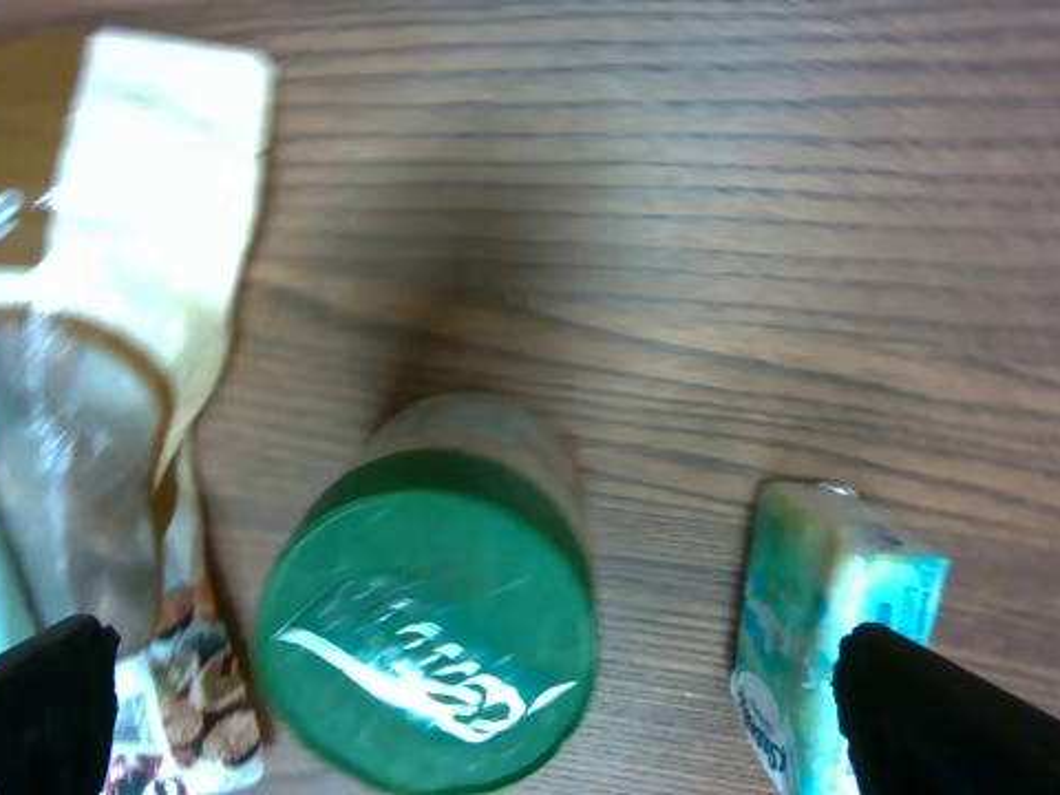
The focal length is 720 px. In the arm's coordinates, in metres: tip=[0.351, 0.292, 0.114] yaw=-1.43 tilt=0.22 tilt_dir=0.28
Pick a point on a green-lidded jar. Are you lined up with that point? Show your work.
Green-lidded jar: at (429, 643)
Spot straight below the gripper: (499, 574)
Error right in the image ~ -0.012 m
Error up in the image ~ -0.011 m
Image right, in the arm's axes = (cos(yaw), sin(yaw)) = (cos(-1.43), sin(-1.43)) = (0.140, -0.990)
Image up, in the arm's axes = (-sin(yaw), cos(yaw)) = (0.990, 0.140)
Move = error right * image right + error up * image up = -0.012 * (0.140, -0.990) + (-0.011) * (0.990, 0.140) = (-0.013, 0.010) m
Target = tip + move = (0.351, 0.292) + (-0.013, 0.010) = (0.338, 0.302) m
Length of the move = sqrt((-0.013)**2 + 0.010**2) = 0.016 m
Lined up (within 0.02 m)? 0.016 < 0.02, so yes
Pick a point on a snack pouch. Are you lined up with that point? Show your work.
Snack pouch: at (43, 157)
Spot straight below the gripper: (499, 574)
Error right in the image ~ -0.111 m
Error up in the image ~ 0.073 m
Image right, in the arm's axes = (cos(yaw), sin(yaw)) = (cos(-1.43), sin(-1.43)) = (0.140, -0.990)
Image up, in the arm's axes = (-sin(yaw), cos(yaw)) = (0.990, 0.140)
Move = error right * image right + error up * image up = -0.111 * (0.140, -0.990) + 0.073 * (0.990, 0.140) = (0.057, 0.120) m
Target = tip + move = (0.351, 0.292) + (0.057, 0.120) = (0.408, 0.412) m
Length of the move = sqrt(0.057**2 + 0.120**2) = 0.133 m
Lined up (within 0.02 m)? 0.133 >= 0.02, so no
